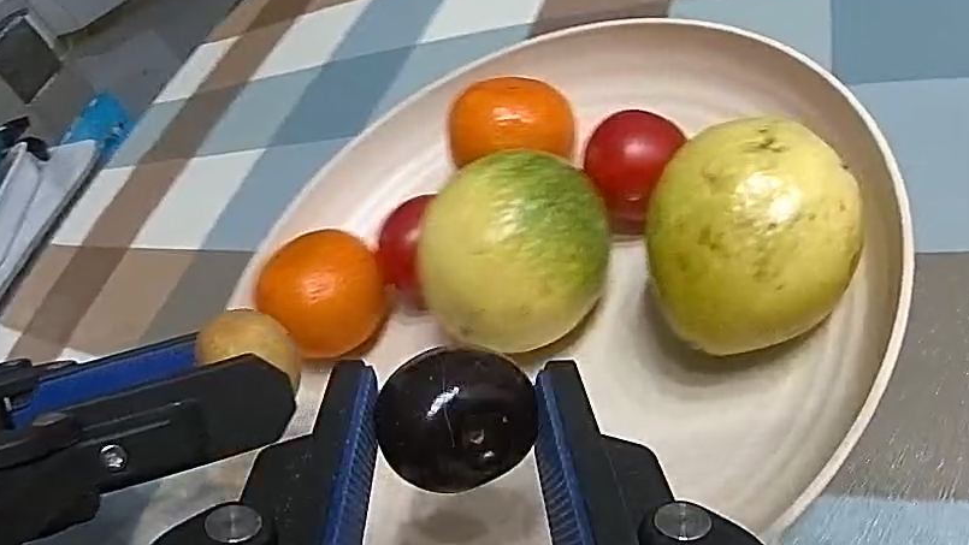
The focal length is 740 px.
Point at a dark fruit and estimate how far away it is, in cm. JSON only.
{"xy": [454, 415], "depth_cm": 11.1}
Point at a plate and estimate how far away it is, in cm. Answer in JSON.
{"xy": [749, 437], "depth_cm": 14.8}
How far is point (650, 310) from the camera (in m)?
0.18
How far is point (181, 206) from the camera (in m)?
0.37
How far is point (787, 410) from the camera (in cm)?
14.6
